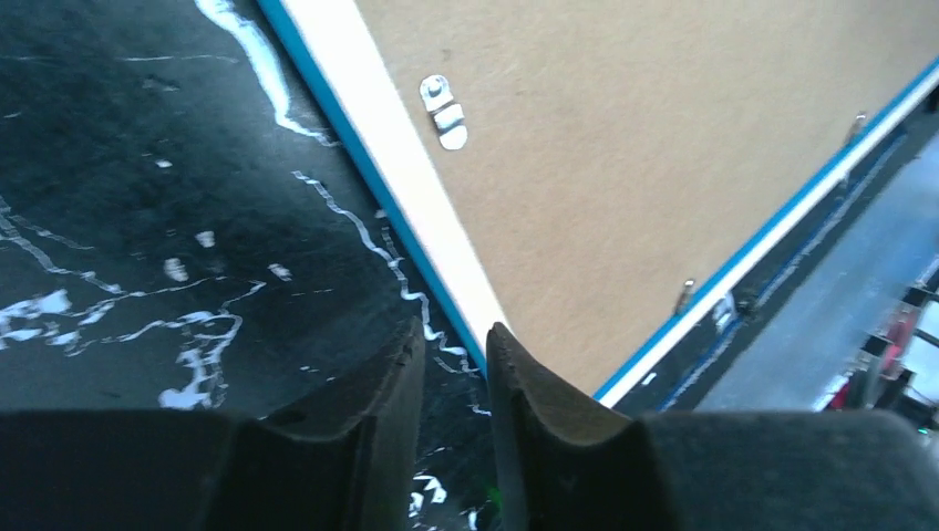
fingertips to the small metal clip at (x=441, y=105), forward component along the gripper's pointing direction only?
Roughly 1.9 inches.
